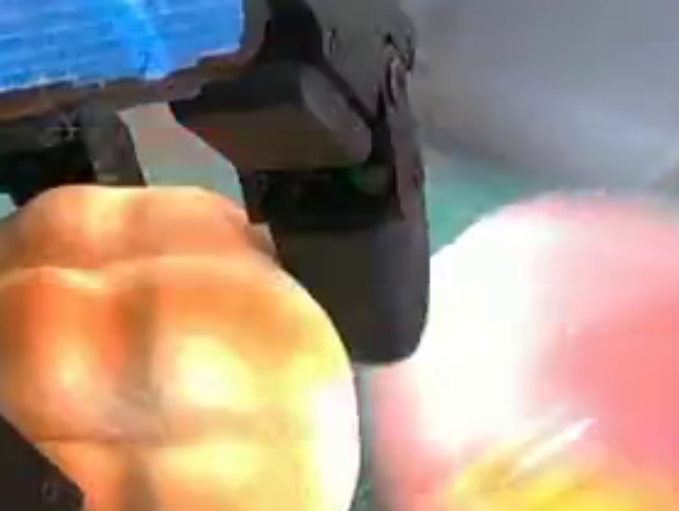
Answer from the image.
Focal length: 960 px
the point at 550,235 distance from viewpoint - 13 in
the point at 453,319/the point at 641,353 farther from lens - The point at 641,353
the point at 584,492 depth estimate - 12 in
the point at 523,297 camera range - 13 in
